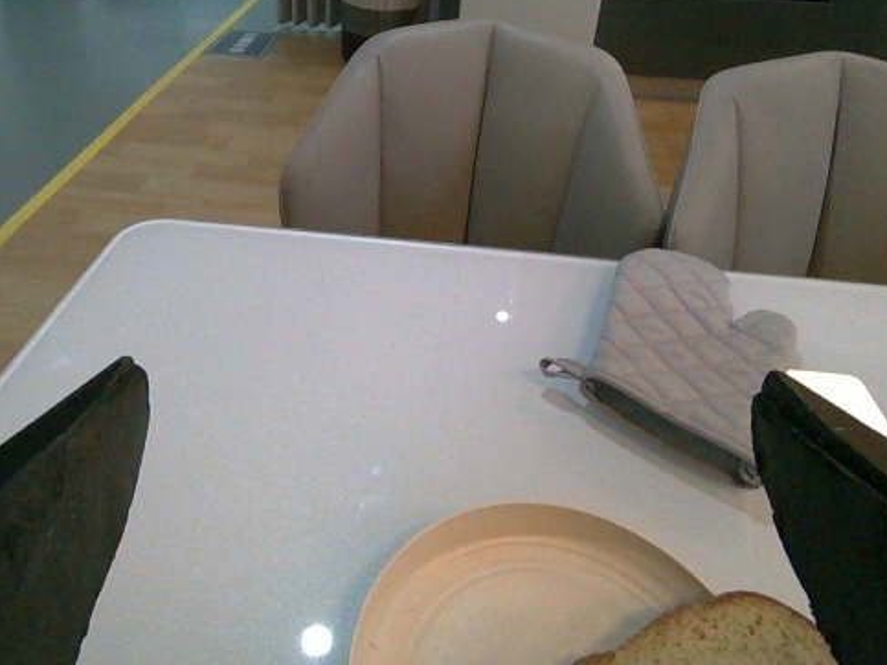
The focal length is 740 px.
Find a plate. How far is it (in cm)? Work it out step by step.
Position in the image: (511, 592)
Endpoints: (373, 584), (702, 584)
Apparent span = 702 − 373 = 329 px
True span ≈ 19.3 cm
Distance from the camera = focal length × true span / apparent span = 740 × 19.3 / 329 = 43.4 cm
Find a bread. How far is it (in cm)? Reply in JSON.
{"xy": [729, 631], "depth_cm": 38.3}
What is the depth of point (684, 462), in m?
0.540
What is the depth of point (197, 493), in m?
0.515
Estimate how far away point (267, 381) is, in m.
0.616
